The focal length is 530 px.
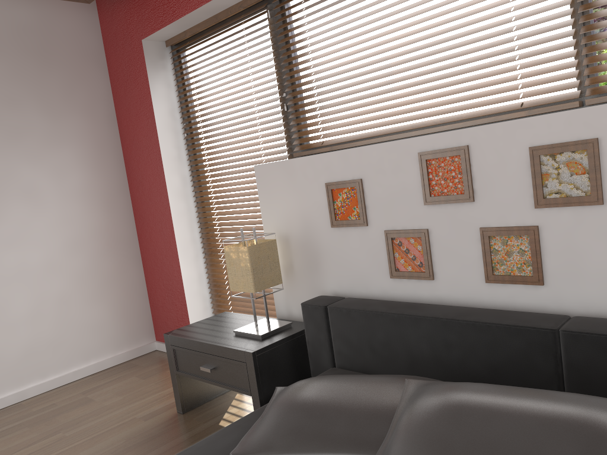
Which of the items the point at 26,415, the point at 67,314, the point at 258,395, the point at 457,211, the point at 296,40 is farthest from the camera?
the point at 67,314

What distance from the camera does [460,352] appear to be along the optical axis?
179cm

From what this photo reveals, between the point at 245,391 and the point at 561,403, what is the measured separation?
1415 mm

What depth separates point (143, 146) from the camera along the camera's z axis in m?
3.53

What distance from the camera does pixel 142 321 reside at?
3810 mm

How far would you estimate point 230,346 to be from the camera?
2309mm

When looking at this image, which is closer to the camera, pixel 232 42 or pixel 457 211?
pixel 457 211

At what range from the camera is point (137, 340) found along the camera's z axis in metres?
3.78

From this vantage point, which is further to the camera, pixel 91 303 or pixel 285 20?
pixel 91 303

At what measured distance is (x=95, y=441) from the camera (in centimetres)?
253

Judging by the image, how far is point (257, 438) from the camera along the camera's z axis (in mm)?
1566

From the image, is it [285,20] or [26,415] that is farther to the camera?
[26,415]

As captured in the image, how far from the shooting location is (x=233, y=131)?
313 cm

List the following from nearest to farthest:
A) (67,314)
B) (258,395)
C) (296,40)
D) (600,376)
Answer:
(600,376)
(258,395)
(296,40)
(67,314)

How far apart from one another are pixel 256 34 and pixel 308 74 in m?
0.51

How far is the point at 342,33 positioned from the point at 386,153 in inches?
28.8

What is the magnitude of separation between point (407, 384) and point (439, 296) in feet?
1.87

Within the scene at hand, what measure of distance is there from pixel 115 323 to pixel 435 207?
2.58 meters

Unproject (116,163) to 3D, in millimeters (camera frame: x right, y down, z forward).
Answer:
(-1318, -453, 3704)

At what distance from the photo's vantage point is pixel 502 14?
1944 millimetres

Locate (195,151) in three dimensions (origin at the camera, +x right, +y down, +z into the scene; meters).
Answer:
(-0.70, -0.50, 3.43)

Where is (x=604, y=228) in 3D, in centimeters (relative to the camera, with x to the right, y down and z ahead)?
(91, 0, 159)

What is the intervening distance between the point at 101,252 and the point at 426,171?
250cm
